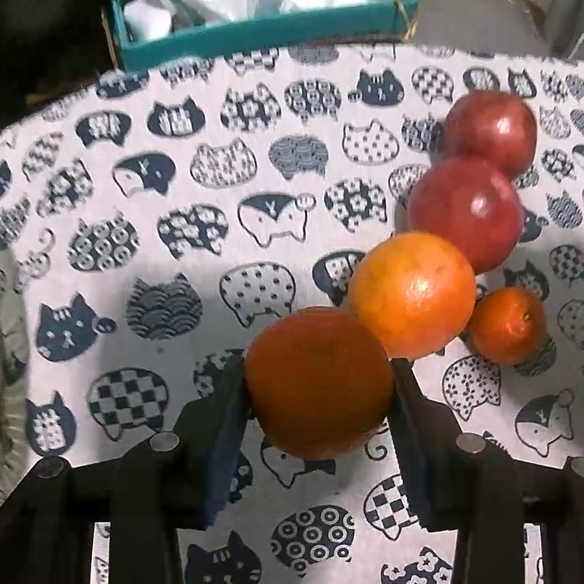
the large orange seen at <318, 375> - width: 0.04 meters
the large orange seen at <318, 375> z-depth: 0.10 meters
depth to the small orange seen at <509, 323>: 0.19 meters
